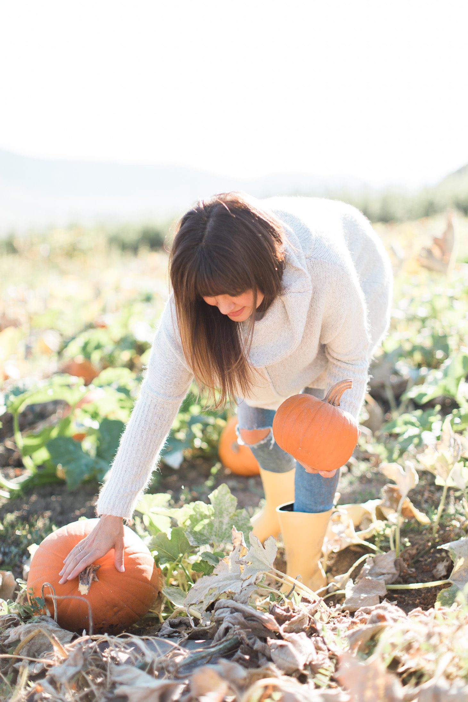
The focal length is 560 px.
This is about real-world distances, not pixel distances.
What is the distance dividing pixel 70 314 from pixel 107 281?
137 centimetres

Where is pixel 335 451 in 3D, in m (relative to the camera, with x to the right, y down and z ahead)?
(0.28, 0.28, 1.55)

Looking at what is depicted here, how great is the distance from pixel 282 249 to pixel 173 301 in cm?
33

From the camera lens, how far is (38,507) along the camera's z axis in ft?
8.65

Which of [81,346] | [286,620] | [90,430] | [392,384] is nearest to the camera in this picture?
[286,620]

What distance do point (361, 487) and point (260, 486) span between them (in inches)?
22.6

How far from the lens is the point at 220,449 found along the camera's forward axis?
9.95 feet

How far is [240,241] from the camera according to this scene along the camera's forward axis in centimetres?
126

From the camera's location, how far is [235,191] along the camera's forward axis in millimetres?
1369

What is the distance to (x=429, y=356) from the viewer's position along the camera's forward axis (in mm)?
3324

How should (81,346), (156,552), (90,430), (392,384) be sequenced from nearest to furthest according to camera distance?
(156,552) → (90,430) → (392,384) → (81,346)

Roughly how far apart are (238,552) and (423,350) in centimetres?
225

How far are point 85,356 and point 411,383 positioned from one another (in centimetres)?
222

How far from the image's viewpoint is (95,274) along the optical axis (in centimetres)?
816

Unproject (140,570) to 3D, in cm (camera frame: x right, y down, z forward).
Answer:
(-27, 63, 160)

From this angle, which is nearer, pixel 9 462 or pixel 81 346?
pixel 9 462

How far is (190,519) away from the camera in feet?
5.90

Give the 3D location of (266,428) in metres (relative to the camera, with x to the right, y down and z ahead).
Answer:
(0.12, 0.28, 2.04)

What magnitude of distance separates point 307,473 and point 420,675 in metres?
0.69

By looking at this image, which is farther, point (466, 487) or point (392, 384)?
point (392, 384)

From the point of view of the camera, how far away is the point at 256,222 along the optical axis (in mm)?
1303

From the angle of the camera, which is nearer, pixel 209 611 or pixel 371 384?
pixel 209 611

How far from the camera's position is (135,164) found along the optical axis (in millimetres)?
64500
